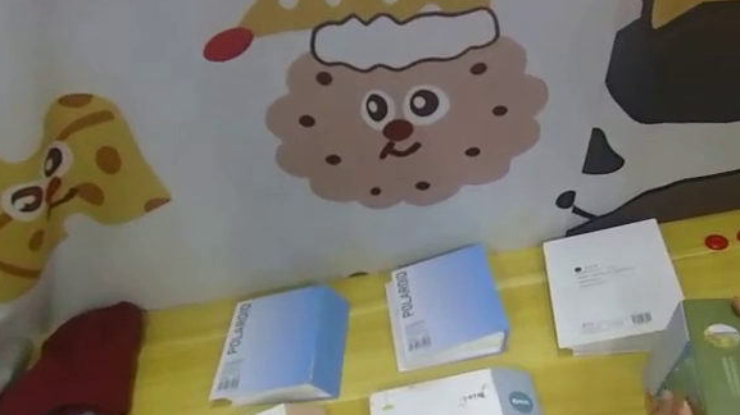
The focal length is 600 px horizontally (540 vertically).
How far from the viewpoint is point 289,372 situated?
24.98 inches

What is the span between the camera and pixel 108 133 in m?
0.596

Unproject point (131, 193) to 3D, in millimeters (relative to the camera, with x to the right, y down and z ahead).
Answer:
(-229, -11, 634)

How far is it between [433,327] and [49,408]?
416 mm

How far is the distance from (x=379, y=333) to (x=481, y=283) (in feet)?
0.446

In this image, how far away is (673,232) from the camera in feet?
2.442

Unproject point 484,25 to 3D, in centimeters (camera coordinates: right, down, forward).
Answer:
(9.8, -16.7, 53.2)

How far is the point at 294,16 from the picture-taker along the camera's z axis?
20.42 inches

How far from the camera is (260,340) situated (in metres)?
0.682

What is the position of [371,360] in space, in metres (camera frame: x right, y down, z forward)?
(0.000, 0.190, 0.663)

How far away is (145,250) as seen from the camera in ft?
2.254

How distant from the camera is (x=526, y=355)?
0.622 m

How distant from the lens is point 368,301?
0.742 m

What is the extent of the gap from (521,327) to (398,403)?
0.180 metres

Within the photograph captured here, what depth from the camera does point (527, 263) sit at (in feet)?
2.485

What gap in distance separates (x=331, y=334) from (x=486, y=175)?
26.4cm
